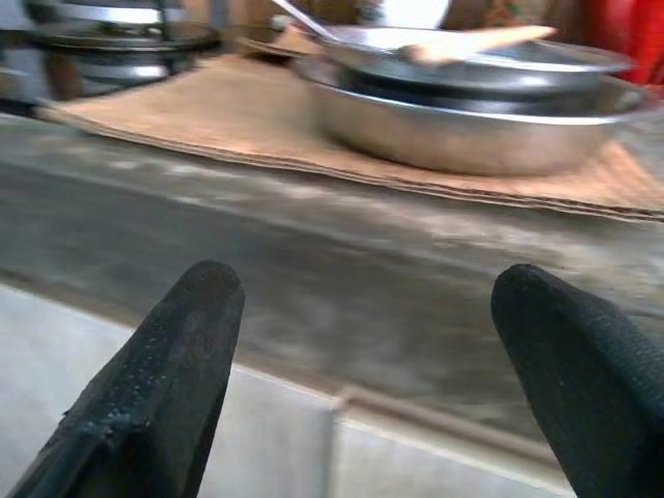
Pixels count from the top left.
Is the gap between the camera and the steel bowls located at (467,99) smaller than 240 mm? yes
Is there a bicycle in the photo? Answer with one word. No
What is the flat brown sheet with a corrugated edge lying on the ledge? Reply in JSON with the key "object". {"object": "cardboard"}
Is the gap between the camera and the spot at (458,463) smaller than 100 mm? no
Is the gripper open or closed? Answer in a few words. It is open.
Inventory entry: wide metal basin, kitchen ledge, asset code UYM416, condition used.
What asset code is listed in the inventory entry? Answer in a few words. UYM416
